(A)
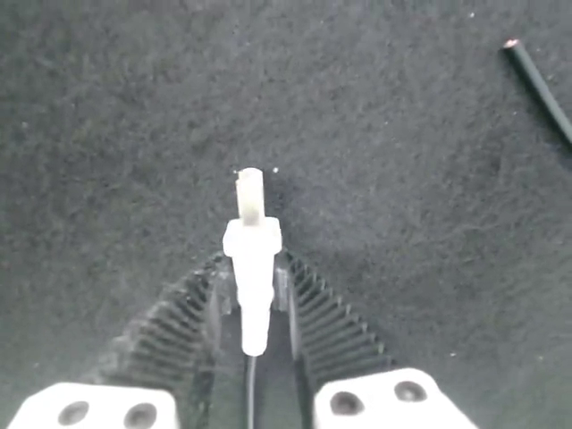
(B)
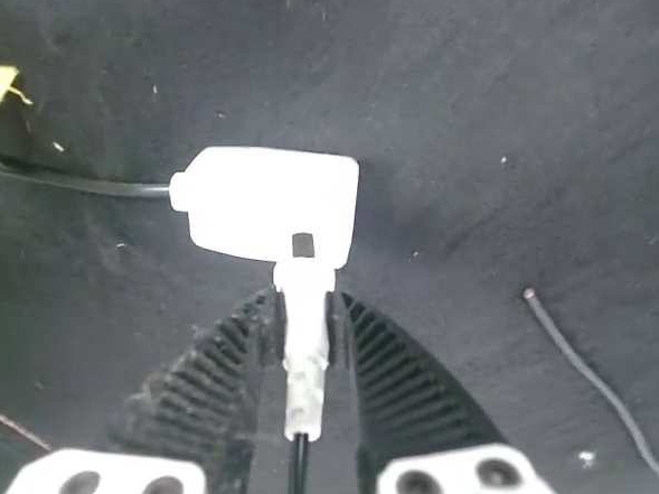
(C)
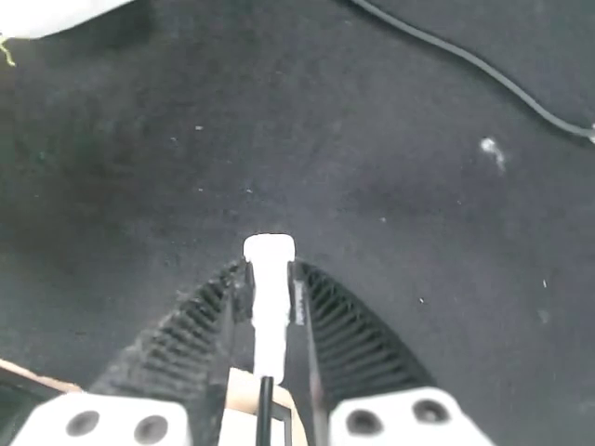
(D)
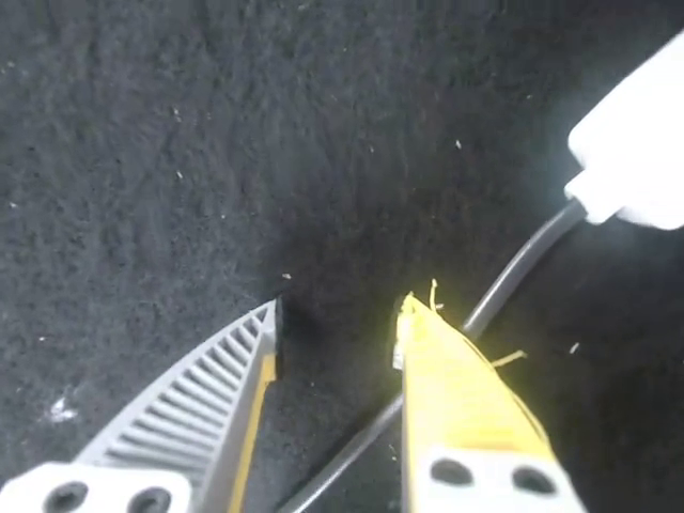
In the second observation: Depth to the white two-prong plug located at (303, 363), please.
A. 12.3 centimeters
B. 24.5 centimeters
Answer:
A.
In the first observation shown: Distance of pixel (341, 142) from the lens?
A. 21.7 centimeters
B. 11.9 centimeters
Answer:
B.
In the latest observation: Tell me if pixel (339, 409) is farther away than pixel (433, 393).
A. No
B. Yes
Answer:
B.
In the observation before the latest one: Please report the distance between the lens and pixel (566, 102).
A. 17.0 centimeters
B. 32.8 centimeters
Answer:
A.
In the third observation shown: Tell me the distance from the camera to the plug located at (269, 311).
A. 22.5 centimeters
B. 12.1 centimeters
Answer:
B.
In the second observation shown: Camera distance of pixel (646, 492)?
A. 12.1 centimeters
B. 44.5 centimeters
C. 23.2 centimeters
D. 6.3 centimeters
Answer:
C.
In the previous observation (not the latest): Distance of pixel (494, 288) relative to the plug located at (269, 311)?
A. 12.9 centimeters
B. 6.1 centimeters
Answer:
A.
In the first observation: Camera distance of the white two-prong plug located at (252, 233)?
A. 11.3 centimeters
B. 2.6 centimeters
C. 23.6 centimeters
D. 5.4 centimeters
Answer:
A.
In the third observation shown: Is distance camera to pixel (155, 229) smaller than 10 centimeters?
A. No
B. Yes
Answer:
A.
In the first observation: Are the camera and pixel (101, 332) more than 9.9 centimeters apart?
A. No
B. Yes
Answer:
B.
